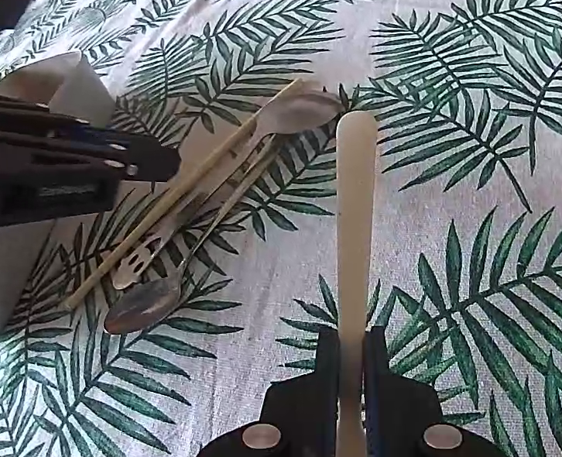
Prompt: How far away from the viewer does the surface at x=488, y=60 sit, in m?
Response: 0.254 meters

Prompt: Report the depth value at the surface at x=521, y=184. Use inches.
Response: 7.8 inches

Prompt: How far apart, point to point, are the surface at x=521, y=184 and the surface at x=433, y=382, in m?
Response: 0.101 meters

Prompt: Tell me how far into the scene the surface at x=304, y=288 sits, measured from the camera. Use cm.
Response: 20.7 centimeters

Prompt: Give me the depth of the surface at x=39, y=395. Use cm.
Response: 22.0 centimeters

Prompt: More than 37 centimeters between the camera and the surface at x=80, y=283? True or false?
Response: false

